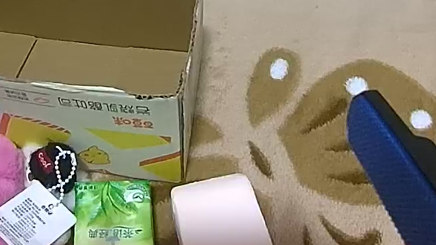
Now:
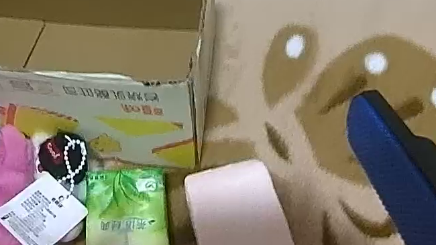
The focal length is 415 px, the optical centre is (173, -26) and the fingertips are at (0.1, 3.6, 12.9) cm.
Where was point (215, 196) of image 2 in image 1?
[201, 207]
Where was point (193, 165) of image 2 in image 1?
[179, 179]
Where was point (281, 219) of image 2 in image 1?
[264, 231]
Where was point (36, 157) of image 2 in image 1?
[27, 166]
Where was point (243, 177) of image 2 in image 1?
[229, 189]
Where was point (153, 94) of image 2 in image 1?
[144, 108]
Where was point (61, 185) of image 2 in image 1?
[51, 193]
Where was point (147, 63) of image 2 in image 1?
[137, 80]
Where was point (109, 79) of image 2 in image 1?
[102, 92]
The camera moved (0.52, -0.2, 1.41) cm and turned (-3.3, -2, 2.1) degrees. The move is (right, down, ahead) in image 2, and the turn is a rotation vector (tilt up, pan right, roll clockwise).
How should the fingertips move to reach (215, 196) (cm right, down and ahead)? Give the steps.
Match in image 1: (201, 207)
Lens distortion: too large to triangulate
Estimated depth ≈ 21.5 cm
Right of the camera ≈ 2.4 cm
Down from the camera ≈ 12.9 cm
Offset = (right, down, depth) - fingertips = (2.4, 12.9, 21.5) - (0.1, 3.6, 12.9) = (2.3, 9.3, 8.6) cm
Would closing now pinch that exact spot? no
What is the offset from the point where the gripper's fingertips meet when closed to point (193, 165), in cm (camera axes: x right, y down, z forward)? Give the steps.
Match in image 1: (179, 179)
Lens distortion: too large to triangulate
Estimated depth ≈ 27.3 cm
Right of the camera ≈ 1.4 cm
Down from the camera ≈ 13.7 cm
Offset = (right, down, depth) - fingertips = (1.4, 13.7, 27.3) - (0.1, 3.6, 12.9) = (1.3, 10.1, 14.4) cm
Would closing now pinch that exact spot? no
